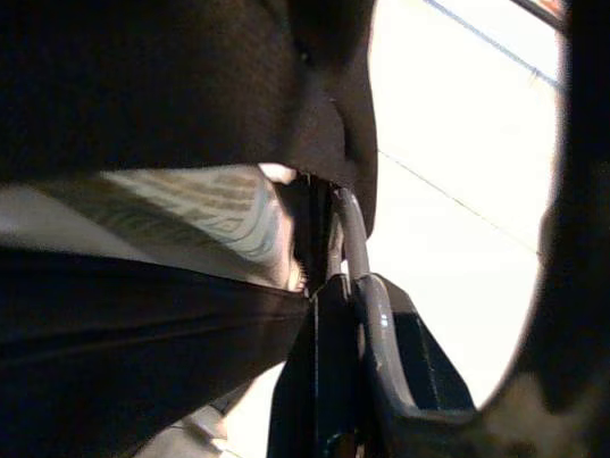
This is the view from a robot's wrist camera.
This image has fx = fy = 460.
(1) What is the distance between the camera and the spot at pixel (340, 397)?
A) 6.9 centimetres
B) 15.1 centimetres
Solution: A) 6.9 centimetres
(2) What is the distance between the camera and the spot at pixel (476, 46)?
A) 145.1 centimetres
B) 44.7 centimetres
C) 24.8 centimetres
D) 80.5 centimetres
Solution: D) 80.5 centimetres
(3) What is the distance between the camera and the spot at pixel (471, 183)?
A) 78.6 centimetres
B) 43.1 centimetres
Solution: A) 78.6 centimetres
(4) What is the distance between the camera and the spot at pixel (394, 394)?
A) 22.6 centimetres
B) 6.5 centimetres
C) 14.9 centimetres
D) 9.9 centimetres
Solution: B) 6.5 centimetres
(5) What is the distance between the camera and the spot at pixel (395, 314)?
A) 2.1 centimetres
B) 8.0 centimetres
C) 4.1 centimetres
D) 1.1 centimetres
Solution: B) 8.0 centimetres
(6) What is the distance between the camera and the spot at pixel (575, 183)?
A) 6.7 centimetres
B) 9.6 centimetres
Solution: A) 6.7 centimetres
